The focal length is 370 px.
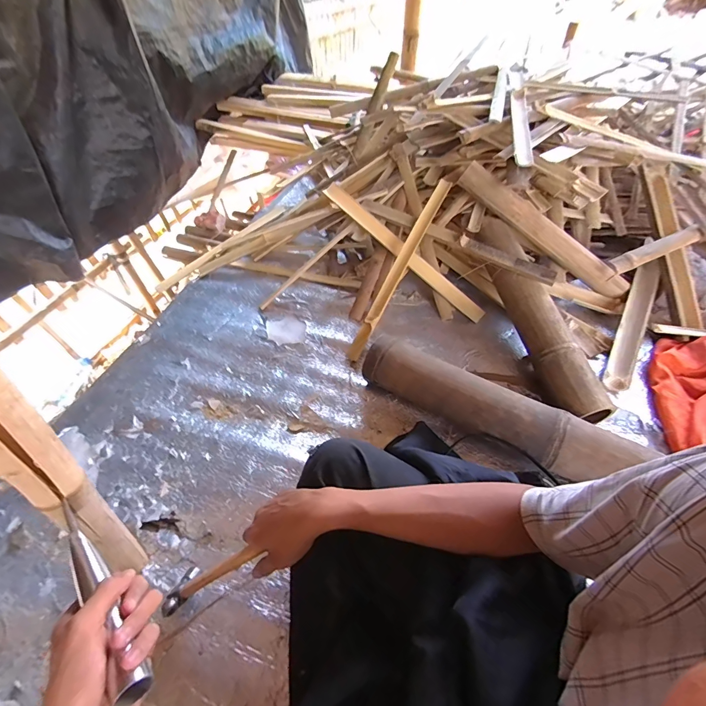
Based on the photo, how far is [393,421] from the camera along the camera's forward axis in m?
0.768

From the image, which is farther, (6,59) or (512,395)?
(6,59)

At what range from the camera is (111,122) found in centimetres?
112.6

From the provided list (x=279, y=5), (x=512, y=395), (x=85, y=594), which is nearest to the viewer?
(x=85, y=594)

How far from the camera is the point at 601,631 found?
0.313m

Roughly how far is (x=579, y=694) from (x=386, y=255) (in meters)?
0.863

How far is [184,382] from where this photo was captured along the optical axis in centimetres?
83.4

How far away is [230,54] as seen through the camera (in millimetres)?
1460

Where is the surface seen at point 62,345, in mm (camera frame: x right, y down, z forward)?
(-1094, -28, 1407)

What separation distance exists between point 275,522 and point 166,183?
140.7 centimetres

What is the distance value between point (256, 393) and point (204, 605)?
1.280 ft

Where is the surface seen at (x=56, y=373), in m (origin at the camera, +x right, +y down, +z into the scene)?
(-1.090, 0.075, 1.372)

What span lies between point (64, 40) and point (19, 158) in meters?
0.341

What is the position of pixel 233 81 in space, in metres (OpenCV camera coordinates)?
(-0.506, -1.153, 1.585)

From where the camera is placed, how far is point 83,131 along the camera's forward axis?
1091 mm

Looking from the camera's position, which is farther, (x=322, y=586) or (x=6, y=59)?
(x=6, y=59)

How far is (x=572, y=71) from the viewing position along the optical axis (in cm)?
144.1

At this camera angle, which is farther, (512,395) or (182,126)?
(182,126)

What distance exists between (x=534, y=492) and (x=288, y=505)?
29.3cm

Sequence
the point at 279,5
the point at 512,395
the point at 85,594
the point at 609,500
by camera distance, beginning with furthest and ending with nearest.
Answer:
1. the point at 279,5
2. the point at 512,395
3. the point at 85,594
4. the point at 609,500

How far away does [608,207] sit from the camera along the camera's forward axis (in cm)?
102.7

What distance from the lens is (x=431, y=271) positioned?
94.6 centimetres

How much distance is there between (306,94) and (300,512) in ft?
5.942
